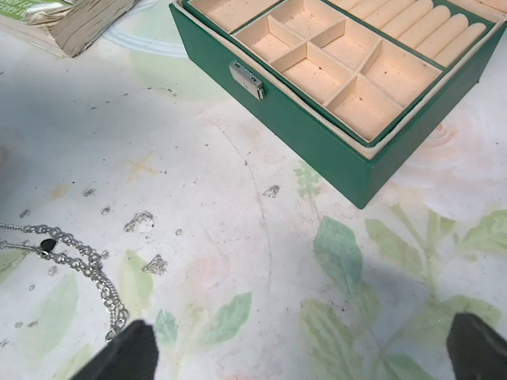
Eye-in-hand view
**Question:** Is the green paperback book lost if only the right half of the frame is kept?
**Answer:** yes

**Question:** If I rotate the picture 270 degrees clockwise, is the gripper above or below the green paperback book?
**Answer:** above

